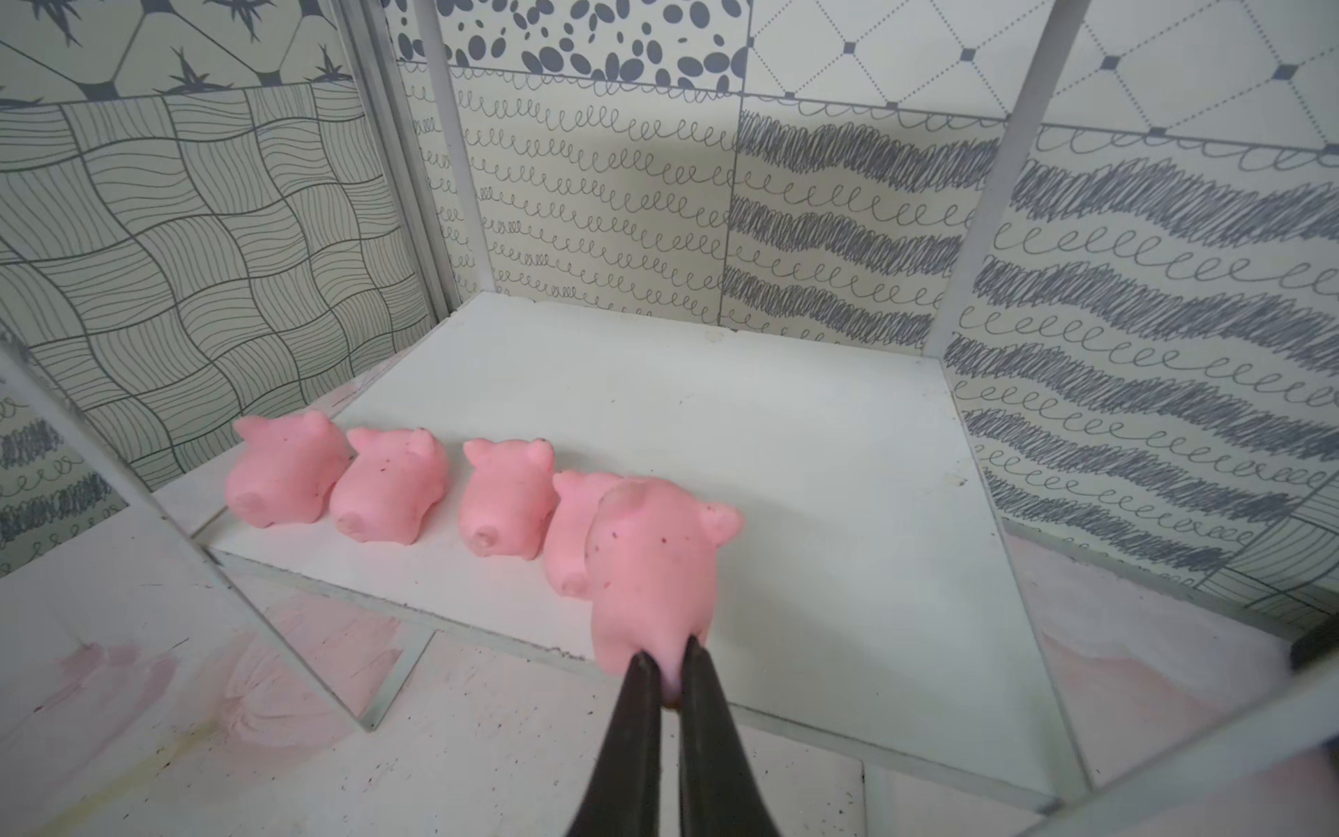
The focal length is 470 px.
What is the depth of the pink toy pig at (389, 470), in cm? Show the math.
Real span ≈ 3.7 cm
Edge pixels: (386, 541), (392, 430)
Span in pixels = sqrt((392 - 386)^2 + (541 - 430)^2) = 111 px
Distance = focal length * real span / span in pixels = 470 * 3.7 / 111 = 15.7 cm
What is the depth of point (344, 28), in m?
0.456
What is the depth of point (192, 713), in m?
0.273
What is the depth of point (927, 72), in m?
0.288
